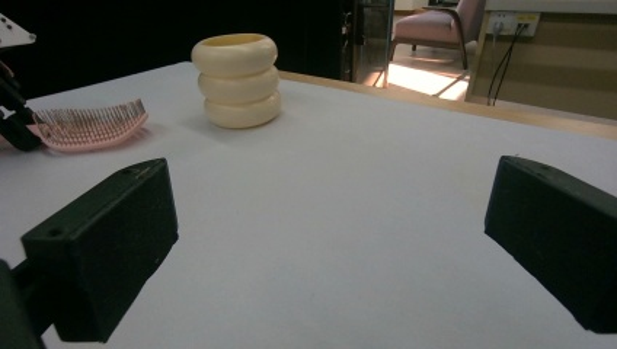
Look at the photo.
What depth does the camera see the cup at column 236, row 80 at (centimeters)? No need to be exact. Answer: About 37 cm.
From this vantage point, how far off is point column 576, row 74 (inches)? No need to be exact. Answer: About 46 in.
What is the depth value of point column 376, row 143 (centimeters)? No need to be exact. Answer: About 35 cm.
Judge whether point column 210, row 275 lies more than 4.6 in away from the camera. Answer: Yes.
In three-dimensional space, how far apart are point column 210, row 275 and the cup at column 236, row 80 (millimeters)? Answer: About 240 mm.
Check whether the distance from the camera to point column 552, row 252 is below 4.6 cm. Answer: No.
